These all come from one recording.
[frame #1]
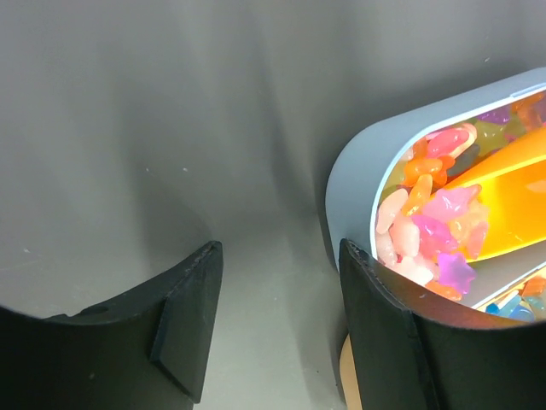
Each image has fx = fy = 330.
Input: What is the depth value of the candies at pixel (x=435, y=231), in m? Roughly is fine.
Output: 0.17 meters
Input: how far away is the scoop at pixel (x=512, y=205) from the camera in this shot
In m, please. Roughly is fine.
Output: 0.19 meters
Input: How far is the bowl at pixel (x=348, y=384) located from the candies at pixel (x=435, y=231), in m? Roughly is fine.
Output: 0.10 meters
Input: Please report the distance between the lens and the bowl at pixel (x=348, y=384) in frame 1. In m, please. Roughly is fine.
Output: 0.19 meters
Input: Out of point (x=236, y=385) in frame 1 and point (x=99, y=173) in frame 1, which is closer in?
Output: point (x=99, y=173) in frame 1
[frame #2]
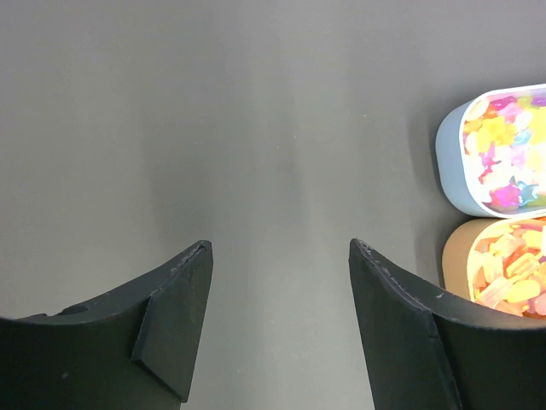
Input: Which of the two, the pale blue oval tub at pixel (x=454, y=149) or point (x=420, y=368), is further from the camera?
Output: the pale blue oval tub at pixel (x=454, y=149)
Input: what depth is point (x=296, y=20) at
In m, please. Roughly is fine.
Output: 0.29 meters
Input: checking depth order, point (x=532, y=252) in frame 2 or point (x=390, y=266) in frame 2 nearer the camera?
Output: point (x=390, y=266) in frame 2
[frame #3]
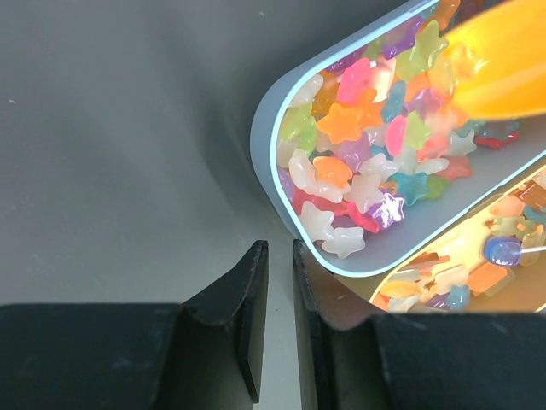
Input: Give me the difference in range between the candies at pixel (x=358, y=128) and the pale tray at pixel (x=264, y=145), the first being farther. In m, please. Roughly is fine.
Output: 0.03 meters
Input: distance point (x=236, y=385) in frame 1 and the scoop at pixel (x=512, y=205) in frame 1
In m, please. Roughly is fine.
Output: 0.18 meters
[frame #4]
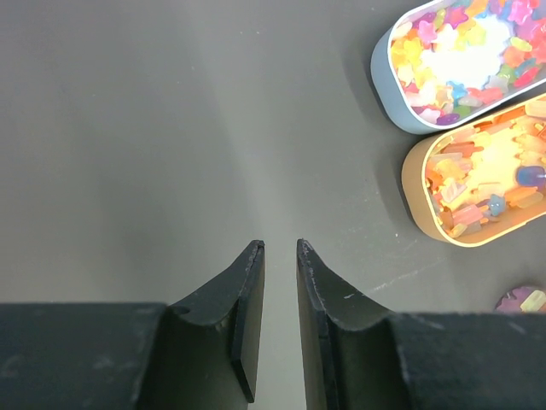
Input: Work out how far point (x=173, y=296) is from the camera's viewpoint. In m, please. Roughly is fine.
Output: 0.29 meters
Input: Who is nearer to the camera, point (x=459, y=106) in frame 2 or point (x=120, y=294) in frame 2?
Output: point (x=120, y=294) in frame 2
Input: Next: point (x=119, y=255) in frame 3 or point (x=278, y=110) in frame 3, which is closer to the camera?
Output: point (x=278, y=110) in frame 3
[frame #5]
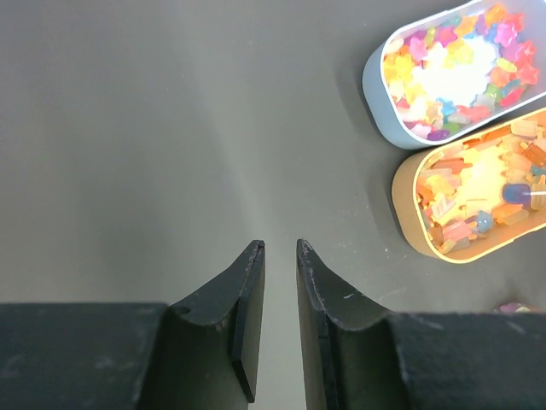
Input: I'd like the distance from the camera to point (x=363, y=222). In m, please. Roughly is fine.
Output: 0.31 meters
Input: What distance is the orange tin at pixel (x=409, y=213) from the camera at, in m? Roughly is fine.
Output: 0.29 meters
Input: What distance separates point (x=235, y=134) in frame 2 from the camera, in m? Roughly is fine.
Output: 0.28 meters
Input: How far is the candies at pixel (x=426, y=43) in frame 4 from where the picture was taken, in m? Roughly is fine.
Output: 0.29 meters
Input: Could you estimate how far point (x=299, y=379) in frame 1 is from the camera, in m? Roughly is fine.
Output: 0.19 meters
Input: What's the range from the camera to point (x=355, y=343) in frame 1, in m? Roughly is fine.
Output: 0.12 meters
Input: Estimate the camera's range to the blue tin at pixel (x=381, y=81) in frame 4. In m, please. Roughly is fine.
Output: 0.29 meters
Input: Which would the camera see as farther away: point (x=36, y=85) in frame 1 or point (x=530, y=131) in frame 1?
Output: point (x=530, y=131) in frame 1
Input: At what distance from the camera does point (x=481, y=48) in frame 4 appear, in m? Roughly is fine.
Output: 0.32 meters
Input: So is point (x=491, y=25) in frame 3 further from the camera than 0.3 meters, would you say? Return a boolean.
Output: false
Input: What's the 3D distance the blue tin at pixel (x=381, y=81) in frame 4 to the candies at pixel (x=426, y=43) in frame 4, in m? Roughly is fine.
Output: 0.06 meters
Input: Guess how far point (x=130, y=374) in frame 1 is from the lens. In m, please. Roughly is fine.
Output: 0.06 meters
